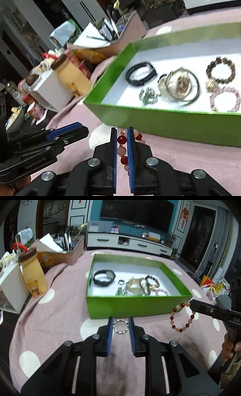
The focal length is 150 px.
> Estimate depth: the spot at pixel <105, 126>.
approximately 32.0 centimeters
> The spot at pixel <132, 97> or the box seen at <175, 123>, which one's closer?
the box seen at <175, 123>
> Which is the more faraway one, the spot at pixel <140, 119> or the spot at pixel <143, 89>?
the spot at pixel <143, 89>
